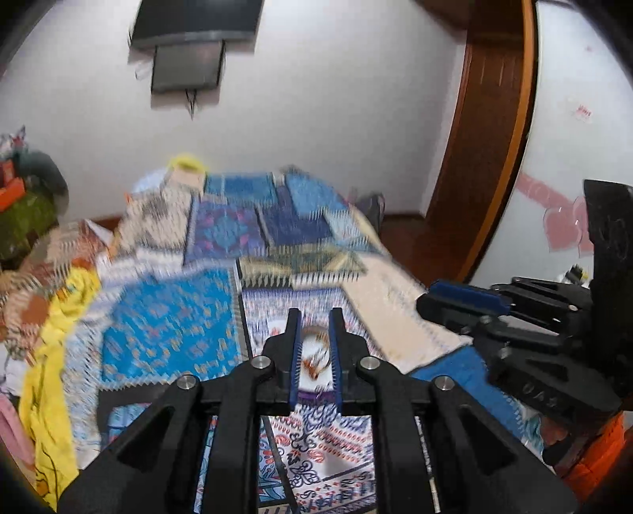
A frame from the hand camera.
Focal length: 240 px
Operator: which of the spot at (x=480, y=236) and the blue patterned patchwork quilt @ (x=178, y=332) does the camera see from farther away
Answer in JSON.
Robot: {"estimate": "spot at (x=480, y=236)"}
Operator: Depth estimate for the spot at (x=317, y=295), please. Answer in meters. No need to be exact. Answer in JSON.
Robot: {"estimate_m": 0.38}
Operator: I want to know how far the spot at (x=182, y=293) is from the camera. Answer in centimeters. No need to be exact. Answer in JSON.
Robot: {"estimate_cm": 35}
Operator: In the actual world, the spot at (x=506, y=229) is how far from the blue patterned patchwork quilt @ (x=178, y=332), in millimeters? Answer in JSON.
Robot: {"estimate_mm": 1322}
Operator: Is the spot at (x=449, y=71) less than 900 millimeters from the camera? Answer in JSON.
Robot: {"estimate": false}
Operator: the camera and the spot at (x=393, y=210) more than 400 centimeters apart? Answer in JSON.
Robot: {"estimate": false}
